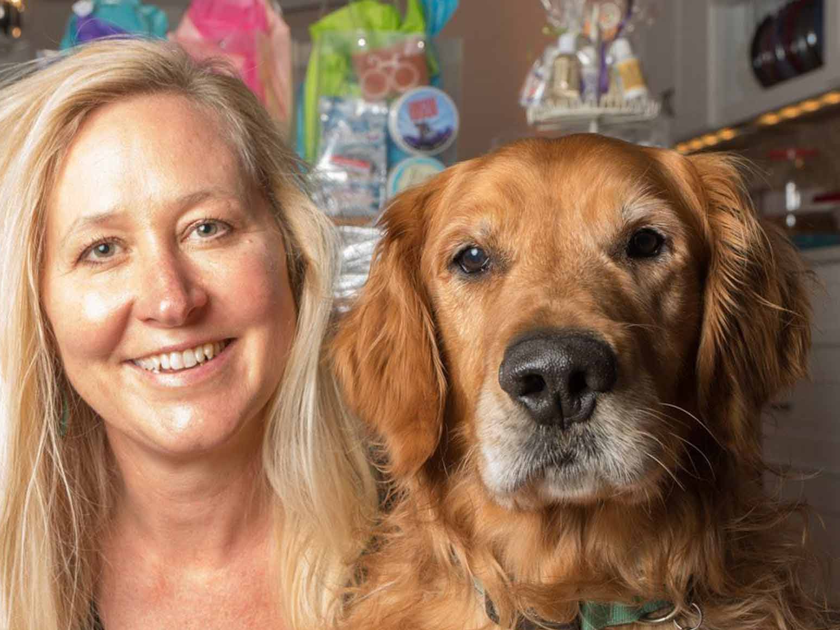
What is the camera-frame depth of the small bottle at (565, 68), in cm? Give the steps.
Opposite edges: (567, 31), (565, 104)
Real span parallel to the image plane ~ 15.4 cm
Span in the image = sqrt((567 - 565)**2 + (104 - 31)**2) = 73 px
Focal length ~ 1140 px
Distance from the camera = focal length * real span / span in the image = 1140 * 15.4 / 73 = 240.5 cm
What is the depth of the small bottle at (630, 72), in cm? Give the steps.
Opposite edges: (618, 39), (635, 99)
Real span parallel to the image plane ~ 13.1 cm
Span in the image = sqrt((635 - 618)**2 + (99 - 39)**2) = 62 px
Distance from the camera = focal length * real span / span in the image = 1140 * 13.1 / 62 = 240.9 cm
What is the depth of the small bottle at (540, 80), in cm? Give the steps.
Opposite edges: (548, 46), (527, 108)
Real span parallel to the image plane ~ 14.0 cm
Span in the image = sqrt((548 - 527)**2 + (108 - 46)**2) = 65 px
Distance from the camera = focal length * real span / span in the image = 1140 * 14.0 / 65 = 245.5 cm
